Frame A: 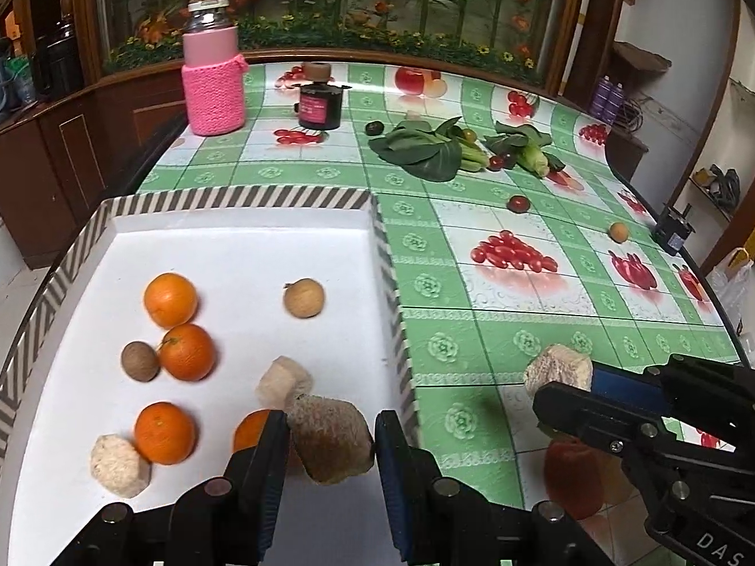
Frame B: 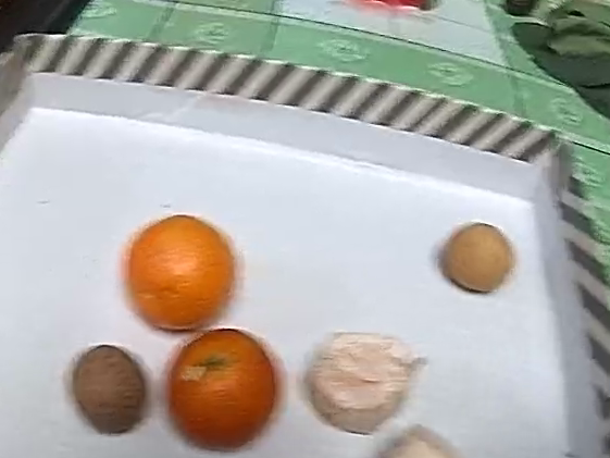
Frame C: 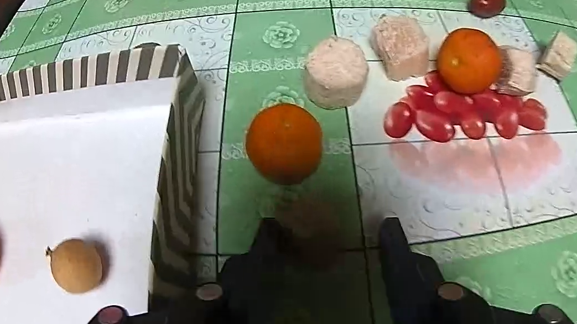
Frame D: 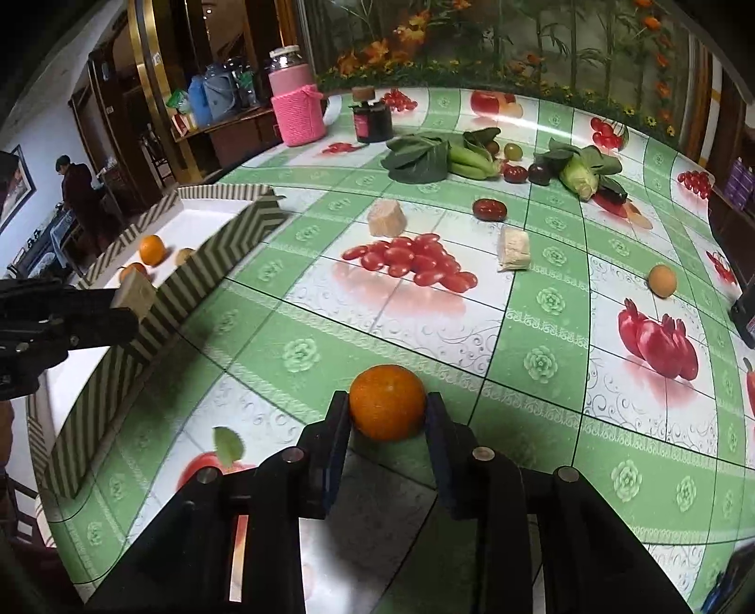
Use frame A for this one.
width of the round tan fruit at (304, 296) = 2.5 cm.
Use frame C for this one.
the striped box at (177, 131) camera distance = 11.7 cm.
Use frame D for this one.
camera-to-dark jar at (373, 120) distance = 34.1 cm.
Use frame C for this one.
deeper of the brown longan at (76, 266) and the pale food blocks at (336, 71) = The pale food blocks.
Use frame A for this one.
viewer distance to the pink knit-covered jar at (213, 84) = 32.9 cm.
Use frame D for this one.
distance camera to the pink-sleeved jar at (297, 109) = 35.4 cm.
